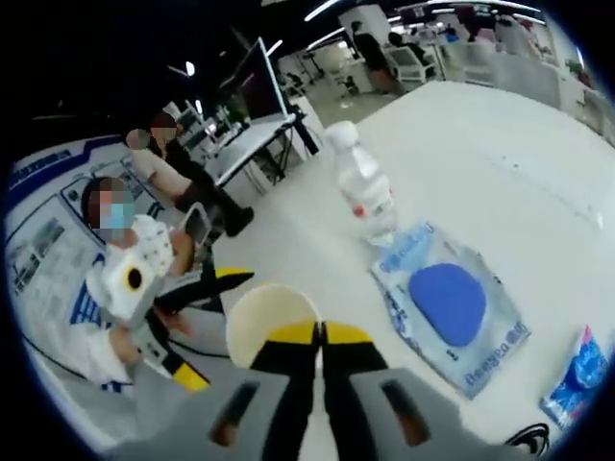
In the comparison between point (424,285) and point (179,370), the closer to the camera is point (179,370).
Relative to the camera, point (313,115) is deeper than point (408,196) by 1.447 metres.
Point (408,196) lies at a distance from point (179,370) of about 0.387 metres.
From the viewpoint of this photo, point (313,163) is 0.550 metres away.
